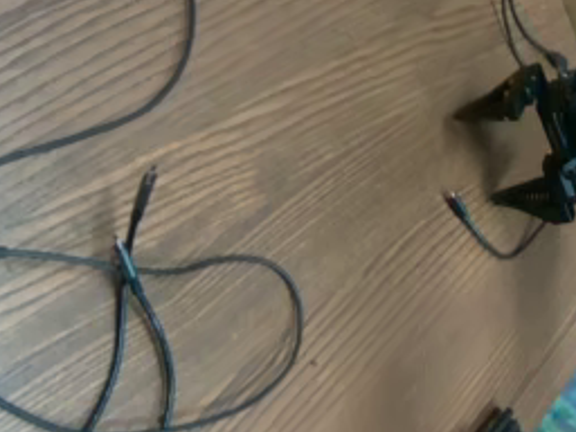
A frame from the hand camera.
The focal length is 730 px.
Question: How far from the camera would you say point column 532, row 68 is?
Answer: ~65.5 cm

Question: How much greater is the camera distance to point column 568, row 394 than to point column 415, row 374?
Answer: ~57.3 cm

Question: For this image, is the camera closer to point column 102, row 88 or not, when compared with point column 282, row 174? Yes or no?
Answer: yes

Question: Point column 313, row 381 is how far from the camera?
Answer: ~56.8 cm

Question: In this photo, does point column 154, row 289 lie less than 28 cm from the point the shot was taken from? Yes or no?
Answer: no

